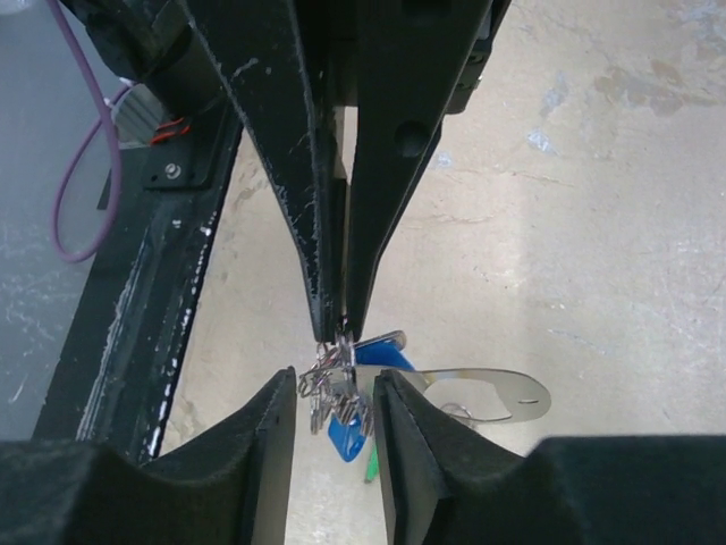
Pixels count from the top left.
The gap between the jaw tips and the keys at pixel [329, 385] is about 0.8in.
